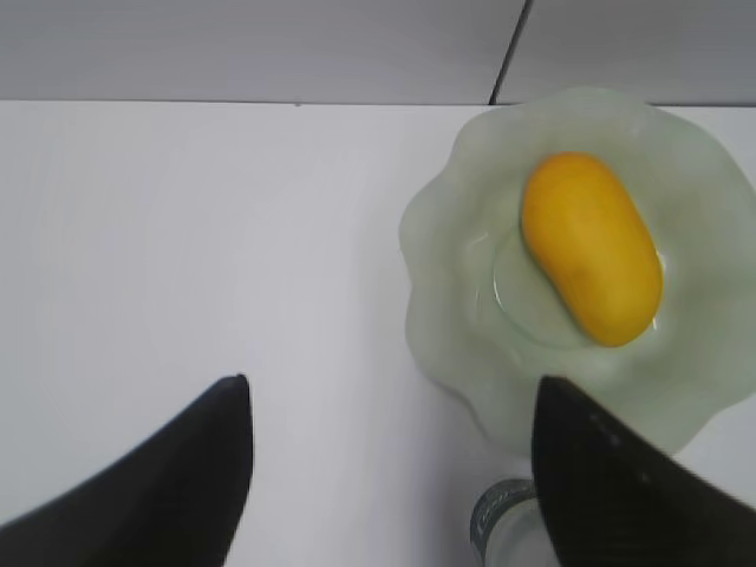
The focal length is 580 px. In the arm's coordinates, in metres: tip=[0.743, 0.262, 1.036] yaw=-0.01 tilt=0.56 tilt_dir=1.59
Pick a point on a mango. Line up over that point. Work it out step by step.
Mango: pixel (586, 235)
Spot straight below the gripper: (389, 389)
Error right in the picture ~ 0.114 m
Error up in the picture ~ 0.089 m
Picture right, in the arm's axes = (cos(yaw), sin(yaw)) = (cos(-0.01), sin(-0.01)) = (1.000, -0.010)
Picture up, in the arm's axes = (-sin(yaw), cos(yaw)) = (0.010, 1.000)
Move = error right * picture right + error up * picture up = 0.114 * (1.000, -0.010) + 0.089 * (0.010, 1.000) = (0.115, 0.088) m
Goal = tip + move = (0.743, 0.262) + (0.115, 0.088) = (0.858, 0.350) m
Distance to move = sqrt(0.115**2 + 0.088**2) = 0.145 m
Lined up before the move (within 0.02 m)? 0.145 >= 0.02, so no
